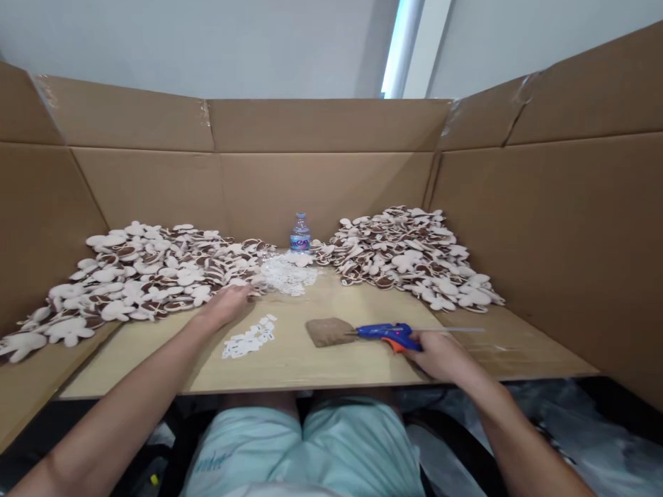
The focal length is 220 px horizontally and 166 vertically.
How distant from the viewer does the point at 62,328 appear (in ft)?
1.086

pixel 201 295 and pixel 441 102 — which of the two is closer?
pixel 201 295

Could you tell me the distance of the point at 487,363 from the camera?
16.73 inches

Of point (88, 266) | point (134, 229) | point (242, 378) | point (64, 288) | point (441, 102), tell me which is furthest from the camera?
point (441, 102)

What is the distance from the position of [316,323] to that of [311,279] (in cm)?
18.8

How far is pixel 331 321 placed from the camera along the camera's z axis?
0.465 m

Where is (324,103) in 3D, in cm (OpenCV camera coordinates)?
(-2.4, -55.0, 62.6)

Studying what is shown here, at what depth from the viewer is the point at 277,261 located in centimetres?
69.8

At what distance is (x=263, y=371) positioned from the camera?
35.0 centimetres

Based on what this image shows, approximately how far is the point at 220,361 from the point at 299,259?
0.426 meters

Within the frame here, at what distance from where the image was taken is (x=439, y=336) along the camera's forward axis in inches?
14.75

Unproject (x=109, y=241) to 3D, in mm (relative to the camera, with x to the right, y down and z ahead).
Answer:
(-599, -25, 506)

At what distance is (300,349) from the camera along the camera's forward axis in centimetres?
40.0

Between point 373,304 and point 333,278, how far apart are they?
0.147 m

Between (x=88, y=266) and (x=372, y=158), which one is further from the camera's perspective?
(x=372, y=158)

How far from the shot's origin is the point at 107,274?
462 millimetres

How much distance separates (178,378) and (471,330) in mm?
528

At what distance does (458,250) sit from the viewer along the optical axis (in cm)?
68.4

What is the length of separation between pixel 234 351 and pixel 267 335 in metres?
0.067

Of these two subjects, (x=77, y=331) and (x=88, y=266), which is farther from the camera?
(x=88, y=266)

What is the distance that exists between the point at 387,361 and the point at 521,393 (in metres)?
0.609

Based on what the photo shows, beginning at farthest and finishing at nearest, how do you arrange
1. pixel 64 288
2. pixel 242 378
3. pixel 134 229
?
1. pixel 134 229
2. pixel 64 288
3. pixel 242 378

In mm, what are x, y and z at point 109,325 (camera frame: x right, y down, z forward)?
(-440, 207, 377)
